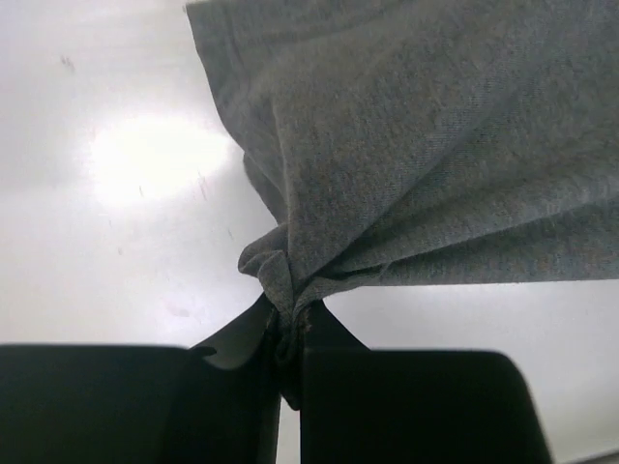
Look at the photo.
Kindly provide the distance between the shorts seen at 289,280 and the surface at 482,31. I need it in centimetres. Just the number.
13.3

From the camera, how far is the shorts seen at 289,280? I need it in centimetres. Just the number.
12.8

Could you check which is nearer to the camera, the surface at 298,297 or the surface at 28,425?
surface at 28,425

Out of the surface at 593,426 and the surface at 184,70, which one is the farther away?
surface at 593,426

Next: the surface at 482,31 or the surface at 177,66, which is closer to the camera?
surface at 482,31

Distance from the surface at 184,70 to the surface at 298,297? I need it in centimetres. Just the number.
17.9

